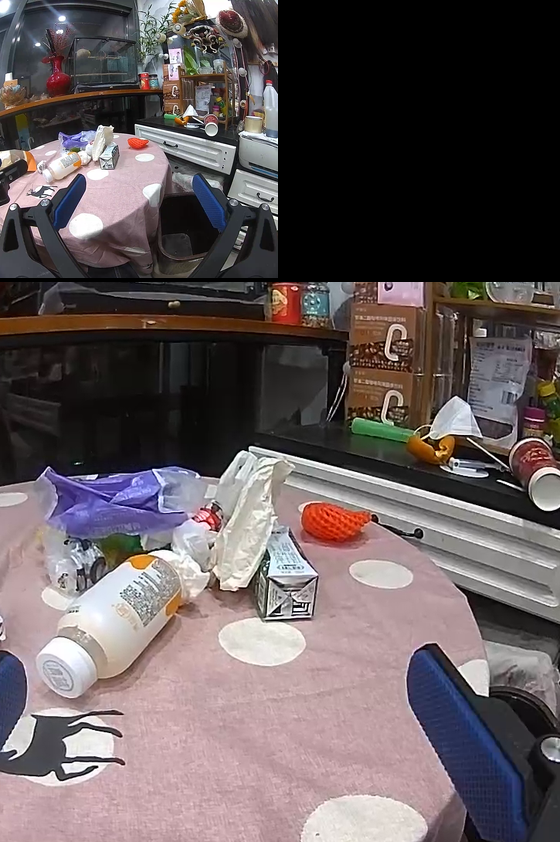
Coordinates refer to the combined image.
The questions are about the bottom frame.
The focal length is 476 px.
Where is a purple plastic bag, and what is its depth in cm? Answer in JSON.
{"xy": [115, 502], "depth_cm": 43.6}
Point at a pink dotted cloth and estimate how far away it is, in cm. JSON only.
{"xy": [260, 770], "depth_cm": 25.0}
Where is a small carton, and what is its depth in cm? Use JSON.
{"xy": [284, 578], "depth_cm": 39.3}
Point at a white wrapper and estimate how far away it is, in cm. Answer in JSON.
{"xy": [242, 524], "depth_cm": 41.6}
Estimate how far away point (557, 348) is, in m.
0.88
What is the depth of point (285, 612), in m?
0.40
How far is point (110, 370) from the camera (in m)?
1.93
